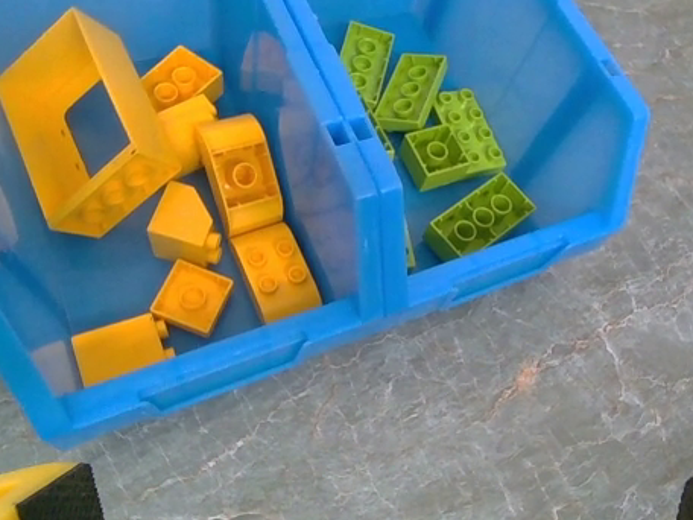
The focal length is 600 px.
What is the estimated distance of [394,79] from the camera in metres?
0.400

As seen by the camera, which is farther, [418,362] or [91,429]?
[418,362]

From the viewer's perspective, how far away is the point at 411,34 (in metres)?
0.434

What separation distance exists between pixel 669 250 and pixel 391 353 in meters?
0.214

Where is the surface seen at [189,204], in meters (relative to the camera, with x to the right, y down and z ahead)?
(-0.081, -0.029, 0.314)

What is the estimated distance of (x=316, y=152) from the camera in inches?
10.59

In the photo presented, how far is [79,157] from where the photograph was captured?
1.126ft

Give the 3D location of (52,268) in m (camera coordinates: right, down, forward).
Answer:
(-0.149, 0.004, 0.311)

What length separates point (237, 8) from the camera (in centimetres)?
31.7

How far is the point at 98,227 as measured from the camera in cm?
32.1

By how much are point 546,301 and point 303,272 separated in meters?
0.154

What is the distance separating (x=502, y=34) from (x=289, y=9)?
0.480ft

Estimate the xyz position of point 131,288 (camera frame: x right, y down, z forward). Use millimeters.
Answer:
(-113, 15, 322)

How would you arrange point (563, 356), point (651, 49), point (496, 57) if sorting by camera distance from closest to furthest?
point (563, 356) < point (496, 57) < point (651, 49)

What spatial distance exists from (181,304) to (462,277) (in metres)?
0.143

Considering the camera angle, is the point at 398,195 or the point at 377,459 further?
the point at 377,459

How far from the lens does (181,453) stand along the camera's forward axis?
11.64 inches

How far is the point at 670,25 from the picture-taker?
497mm

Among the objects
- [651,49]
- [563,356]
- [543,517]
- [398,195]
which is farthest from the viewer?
[651,49]

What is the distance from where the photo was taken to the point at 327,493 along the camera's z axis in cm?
29.8

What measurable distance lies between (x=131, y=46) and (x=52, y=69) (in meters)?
0.050

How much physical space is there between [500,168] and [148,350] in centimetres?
24.2

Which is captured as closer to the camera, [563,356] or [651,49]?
[563,356]
